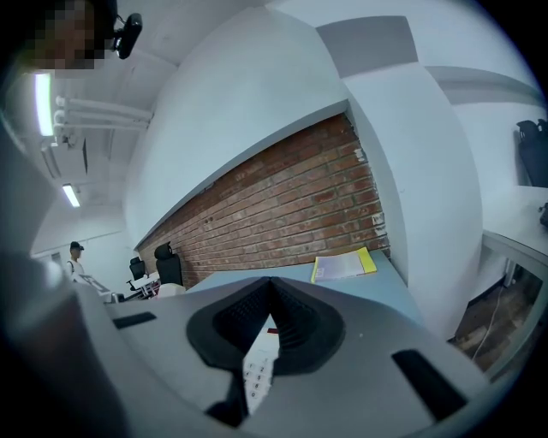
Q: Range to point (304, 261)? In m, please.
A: 0.691 m
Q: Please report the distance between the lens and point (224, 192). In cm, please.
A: 85.3 cm
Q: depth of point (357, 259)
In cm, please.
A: 48.9 cm
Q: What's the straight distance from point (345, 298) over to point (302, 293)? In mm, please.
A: 26 mm
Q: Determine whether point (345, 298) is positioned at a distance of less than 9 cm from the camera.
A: yes
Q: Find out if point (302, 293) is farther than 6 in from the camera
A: no
